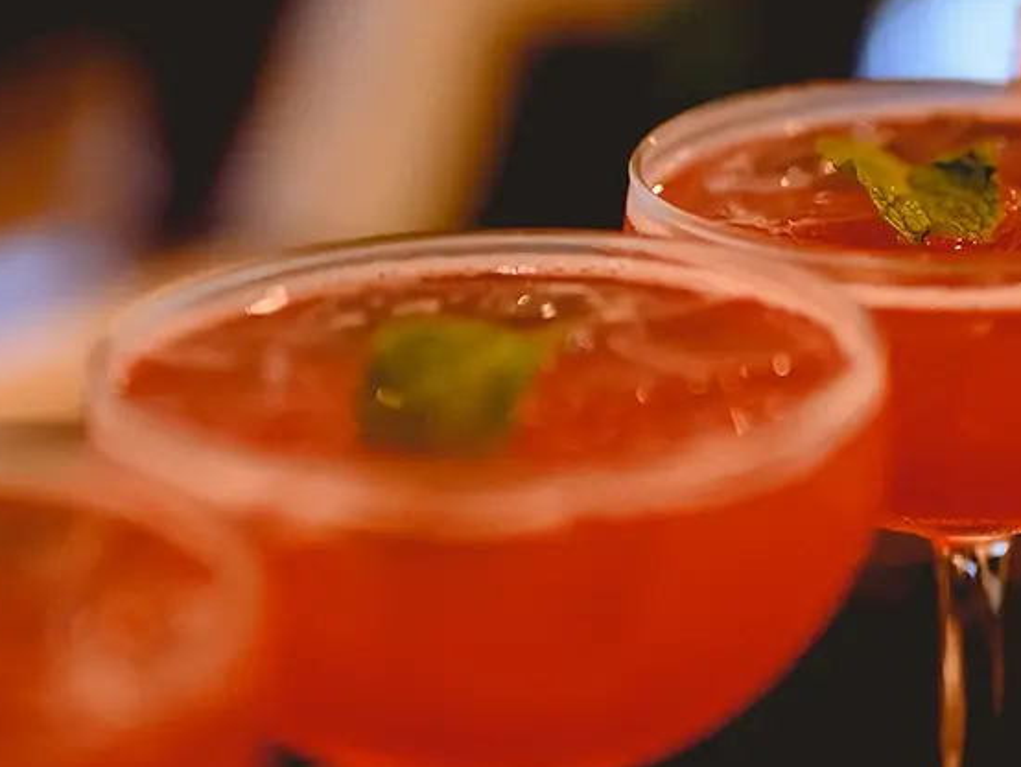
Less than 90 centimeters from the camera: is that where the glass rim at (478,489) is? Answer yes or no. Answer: yes
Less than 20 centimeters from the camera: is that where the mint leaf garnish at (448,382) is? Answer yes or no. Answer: no
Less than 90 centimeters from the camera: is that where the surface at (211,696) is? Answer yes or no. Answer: yes
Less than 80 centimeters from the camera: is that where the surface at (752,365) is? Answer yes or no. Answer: yes
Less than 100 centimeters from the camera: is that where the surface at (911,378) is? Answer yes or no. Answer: yes
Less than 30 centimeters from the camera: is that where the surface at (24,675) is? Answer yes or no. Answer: no
